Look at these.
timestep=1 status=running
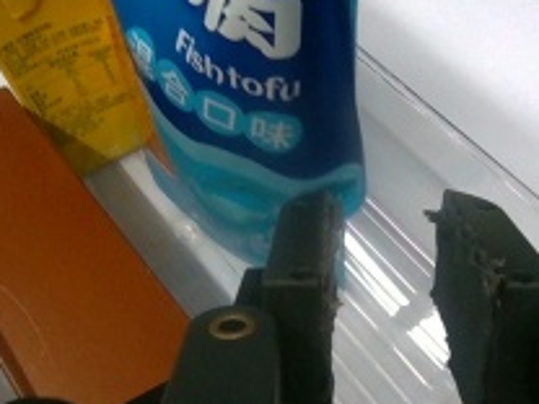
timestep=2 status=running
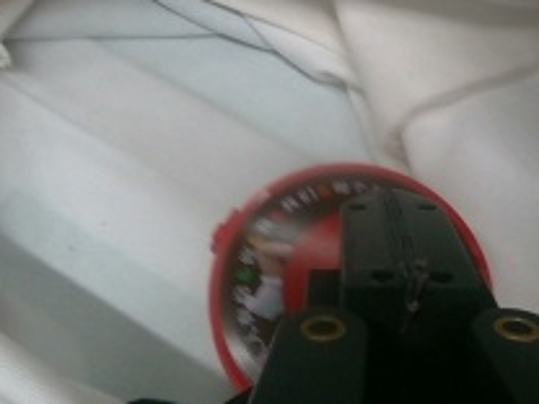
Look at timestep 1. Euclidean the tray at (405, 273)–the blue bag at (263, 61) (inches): 5
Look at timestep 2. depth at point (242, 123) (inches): 9
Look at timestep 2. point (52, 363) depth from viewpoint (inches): 7
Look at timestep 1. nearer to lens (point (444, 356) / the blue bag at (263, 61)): blue bag at (263, 61)
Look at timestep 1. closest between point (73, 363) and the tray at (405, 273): point (73, 363)
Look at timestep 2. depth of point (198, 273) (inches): 8
